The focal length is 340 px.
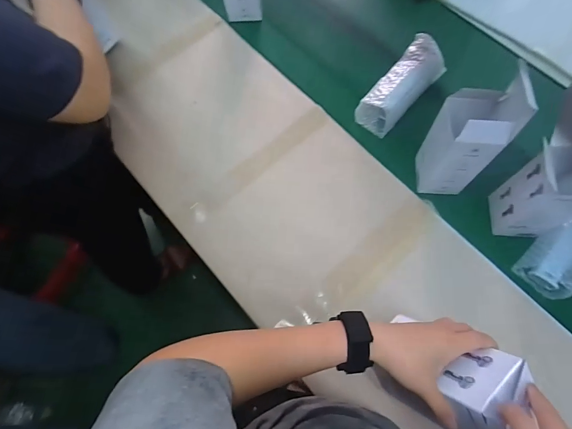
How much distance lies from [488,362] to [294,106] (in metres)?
0.492

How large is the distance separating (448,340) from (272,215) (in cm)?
33.7

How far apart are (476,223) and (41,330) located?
0.947 meters

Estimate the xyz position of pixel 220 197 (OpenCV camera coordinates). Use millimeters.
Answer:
(-109, -30, 585)

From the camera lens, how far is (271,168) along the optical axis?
0.593 metres

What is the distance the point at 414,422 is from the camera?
1.433 feet

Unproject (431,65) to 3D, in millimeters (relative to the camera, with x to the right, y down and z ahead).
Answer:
(269, -275, 611)

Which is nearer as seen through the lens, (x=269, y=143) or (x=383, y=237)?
(x=383, y=237)

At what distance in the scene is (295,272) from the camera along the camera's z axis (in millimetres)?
555

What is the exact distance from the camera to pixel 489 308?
552 mm

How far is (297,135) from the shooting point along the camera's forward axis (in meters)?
0.601

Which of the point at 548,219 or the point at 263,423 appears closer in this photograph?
the point at 263,423

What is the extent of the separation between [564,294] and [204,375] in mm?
517

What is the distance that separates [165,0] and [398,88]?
0.492 metres

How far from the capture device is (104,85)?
0.459m

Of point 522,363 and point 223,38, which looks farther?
point 223,38

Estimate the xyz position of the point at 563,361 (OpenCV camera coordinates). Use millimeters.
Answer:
(422, 223, 490)

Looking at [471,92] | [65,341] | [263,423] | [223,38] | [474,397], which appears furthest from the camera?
[65,341]

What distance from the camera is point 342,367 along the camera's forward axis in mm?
327

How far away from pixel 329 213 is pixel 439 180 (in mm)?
185

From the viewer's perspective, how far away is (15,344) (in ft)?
2.498

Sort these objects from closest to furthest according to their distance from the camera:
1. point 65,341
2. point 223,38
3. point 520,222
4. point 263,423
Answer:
point 263,423, point 520,222, point 223,38, point 65,341

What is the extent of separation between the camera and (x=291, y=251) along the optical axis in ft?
1.848
